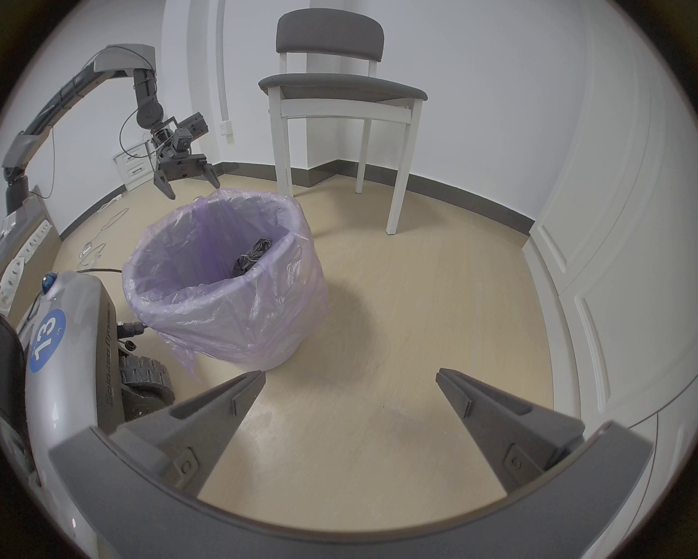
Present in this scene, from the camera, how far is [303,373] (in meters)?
0.314

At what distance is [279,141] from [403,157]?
31.9cm

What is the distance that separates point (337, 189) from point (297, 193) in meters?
0.203

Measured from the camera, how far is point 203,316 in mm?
121

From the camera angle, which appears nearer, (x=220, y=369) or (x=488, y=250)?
(x=220, y=369)

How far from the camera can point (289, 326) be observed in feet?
0.531

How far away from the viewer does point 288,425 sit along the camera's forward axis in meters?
0.249

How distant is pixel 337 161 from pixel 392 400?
116.4cm

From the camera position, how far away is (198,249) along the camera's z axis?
0.829ft

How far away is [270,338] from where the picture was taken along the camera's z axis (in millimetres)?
146

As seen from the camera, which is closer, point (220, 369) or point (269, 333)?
point (269, 333)

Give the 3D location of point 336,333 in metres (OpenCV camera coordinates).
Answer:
(-0.025, 0.109, 0.372)

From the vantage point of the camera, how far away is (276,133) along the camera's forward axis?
33.6 cm

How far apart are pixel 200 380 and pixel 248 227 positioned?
0.302 m

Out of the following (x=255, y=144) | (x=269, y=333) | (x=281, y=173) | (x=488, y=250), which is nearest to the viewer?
(x=269, y=333)

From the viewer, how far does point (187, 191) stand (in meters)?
0.927

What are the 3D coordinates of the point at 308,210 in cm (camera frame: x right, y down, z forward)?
(-16.4, -27.8, 72.3)

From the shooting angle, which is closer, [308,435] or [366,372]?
[308,435]

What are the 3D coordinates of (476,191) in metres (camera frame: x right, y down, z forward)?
(0.641, -0.446, 0.780)

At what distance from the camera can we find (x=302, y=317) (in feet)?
0.583

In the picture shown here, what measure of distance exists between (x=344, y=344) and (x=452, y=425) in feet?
0.825

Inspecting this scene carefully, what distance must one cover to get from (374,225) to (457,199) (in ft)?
1.834

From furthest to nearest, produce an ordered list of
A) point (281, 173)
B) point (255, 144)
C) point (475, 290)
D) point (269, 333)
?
point (255, 144) → point (475, 290) → point (281, 173) → point (269, 333)
